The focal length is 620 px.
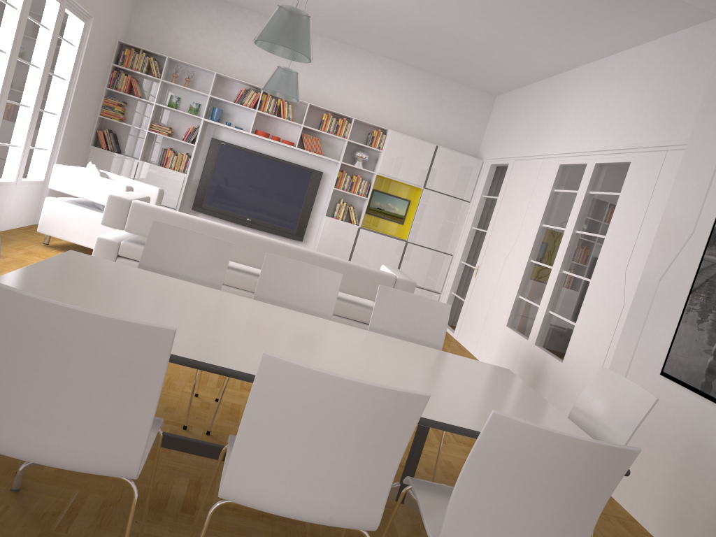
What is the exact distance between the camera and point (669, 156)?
4810 millimetres

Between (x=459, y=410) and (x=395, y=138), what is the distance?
22.8ft

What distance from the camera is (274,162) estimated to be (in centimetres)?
898

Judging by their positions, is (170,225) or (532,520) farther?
(170,225)

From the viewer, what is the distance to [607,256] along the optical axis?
5.25 meters

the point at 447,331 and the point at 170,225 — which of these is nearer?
the point at 170,225

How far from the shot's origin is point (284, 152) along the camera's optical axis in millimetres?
9054

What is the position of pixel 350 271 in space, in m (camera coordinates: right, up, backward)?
(-0.06, -0.14, -5.22)

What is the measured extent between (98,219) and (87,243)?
27cm

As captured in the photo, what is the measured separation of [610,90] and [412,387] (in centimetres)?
469

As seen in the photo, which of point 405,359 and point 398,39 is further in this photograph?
point 398,39

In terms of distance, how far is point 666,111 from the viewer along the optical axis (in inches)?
198

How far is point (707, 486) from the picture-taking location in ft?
11.1

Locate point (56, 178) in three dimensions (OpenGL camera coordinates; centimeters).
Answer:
(-300, 77, -617)

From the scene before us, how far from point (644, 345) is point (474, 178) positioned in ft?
17.3

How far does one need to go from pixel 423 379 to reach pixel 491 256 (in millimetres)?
5337

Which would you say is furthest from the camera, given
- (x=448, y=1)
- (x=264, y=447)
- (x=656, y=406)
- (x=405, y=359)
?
(x=448, y=1)

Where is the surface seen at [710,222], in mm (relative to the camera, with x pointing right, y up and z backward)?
(2233, 212, -3924)

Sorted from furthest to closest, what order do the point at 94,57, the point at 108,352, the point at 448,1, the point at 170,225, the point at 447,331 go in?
the point at 447,331
the point at 94,57
the point at 448,1
the point at 170,225
the point at 108,352

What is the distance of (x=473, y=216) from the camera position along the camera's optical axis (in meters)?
8.88

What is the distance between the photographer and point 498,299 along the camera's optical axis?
720cm

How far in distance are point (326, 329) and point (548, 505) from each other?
1.46 m

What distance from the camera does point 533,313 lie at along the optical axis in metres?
6.37
